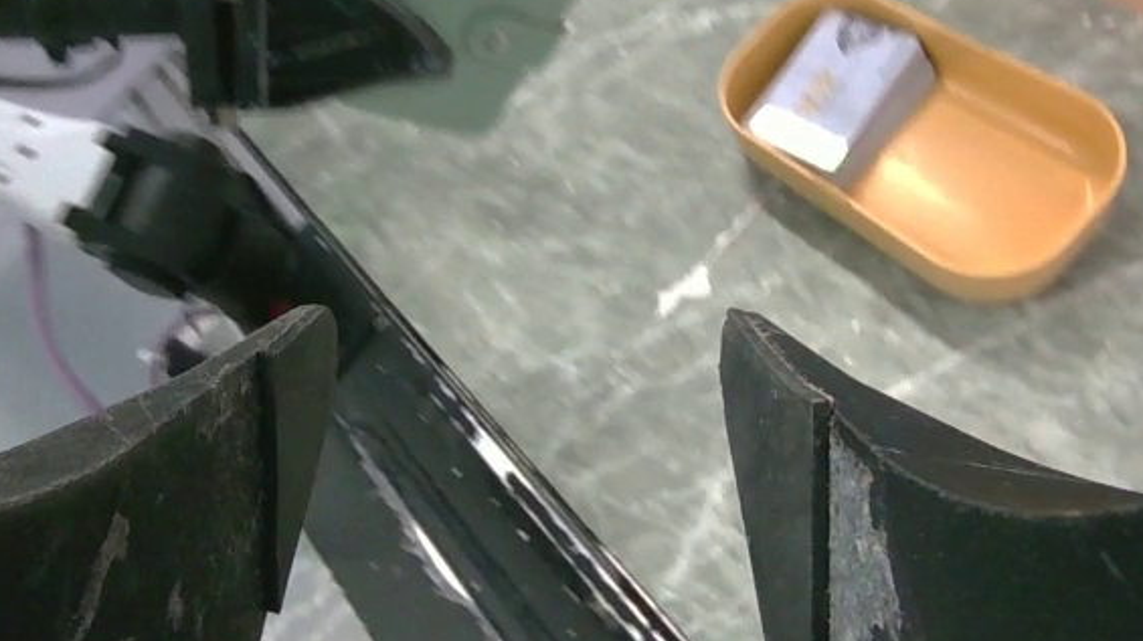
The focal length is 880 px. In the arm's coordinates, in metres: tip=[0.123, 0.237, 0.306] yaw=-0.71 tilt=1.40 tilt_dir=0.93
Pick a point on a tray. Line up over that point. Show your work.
Tray: at (982, 199)
Going straight down, the gripper lands at: (820, 567)
Gap right in the image ≈ 0.101 m
Gap up in the image ≈ 0.160 m
Image right, in the arm's axes = (cos(yaw), sin(yaw)) = (cos(-0.71), sin(-0.71)) = (0.758, -0.652)
Image up, in the arm's axes = (-sin(yaw), cos(yaw)) = (0.652, 0.758)
Move = gap right × image right + gap up × image up = 0.101 × (0.758, -0.652) + 0.160 × (0.652, 0.758) = (0.181, 0.055) m
New position = tip + move = (0.123, 0.237) + (0.181, 0.055) = (0.304, 0.292) m
Distance to move = √(0.181² + 0.055²) = 0.189 m
Lined up before moving (within 0.02 m)? 0.189 ≥ 0.02, so no
